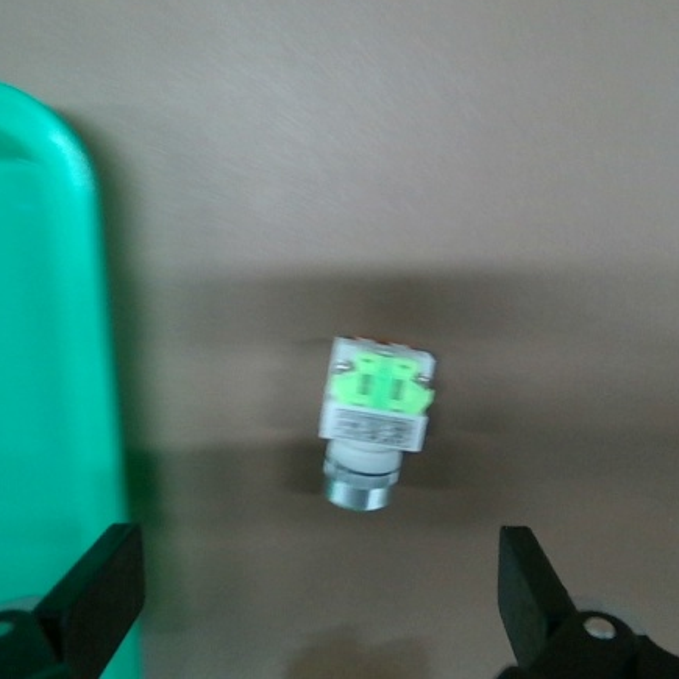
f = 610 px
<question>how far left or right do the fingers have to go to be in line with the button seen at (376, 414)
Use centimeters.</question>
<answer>1.6 centimeters to the right</answer>
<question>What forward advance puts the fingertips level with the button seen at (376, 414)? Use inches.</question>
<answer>2.5 inches</answer>
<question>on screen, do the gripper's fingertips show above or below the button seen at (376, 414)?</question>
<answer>below</answer>
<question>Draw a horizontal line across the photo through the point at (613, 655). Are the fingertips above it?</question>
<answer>yes</answer>
